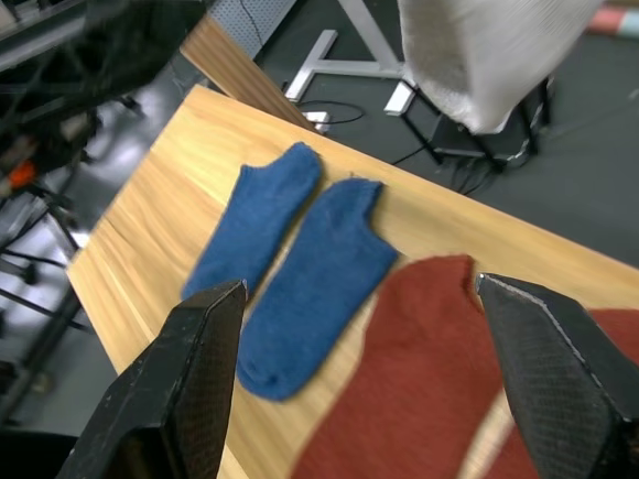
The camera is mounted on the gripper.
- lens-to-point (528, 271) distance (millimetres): 246
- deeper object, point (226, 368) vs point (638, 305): point (638, 305)
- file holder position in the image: No file holder visible.
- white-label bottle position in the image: No white-label bottle in this image.
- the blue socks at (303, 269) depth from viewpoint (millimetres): 333
